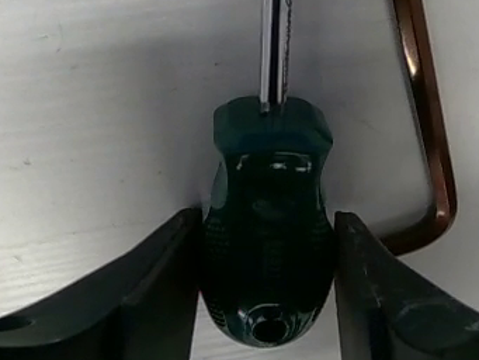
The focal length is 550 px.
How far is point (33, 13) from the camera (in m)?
0.112
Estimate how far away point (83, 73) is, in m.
0.121
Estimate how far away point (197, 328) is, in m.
0.180
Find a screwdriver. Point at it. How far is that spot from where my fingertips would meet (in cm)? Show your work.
Where the fingertips would meet: at (267, 223), depth ≈ 14.9 cm
Screwdriver: at (267, 262), depth ≈ 12.1 cm
Ahead = object depth − fingertip depth = 12.1 − 14.9 = -2.8 cm
Right of the fingertips ≈ 0.1 cm
Down from the fingertips ≈ 0.5 cm
Total distance = √(ahead² + right² + down²) = √((-2.8)² + 0.1² + 0.5²) = 2.8 cm
